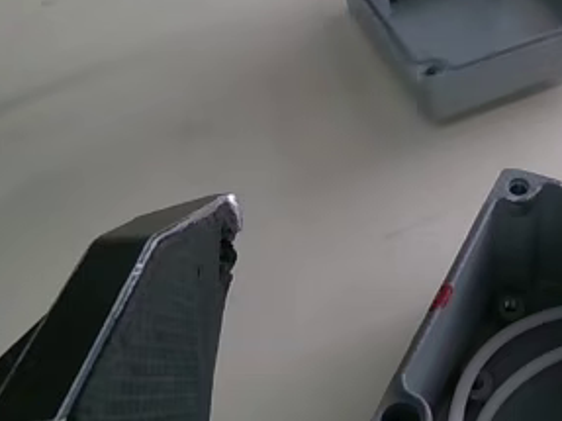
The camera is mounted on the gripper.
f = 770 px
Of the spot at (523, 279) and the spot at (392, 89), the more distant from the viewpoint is the spot at (392, 89).
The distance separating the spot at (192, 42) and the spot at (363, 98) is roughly seven centimetres.
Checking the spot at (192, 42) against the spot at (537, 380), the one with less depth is the spot at (537, 380).
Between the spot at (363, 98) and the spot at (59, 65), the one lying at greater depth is the spot at (59, 65).
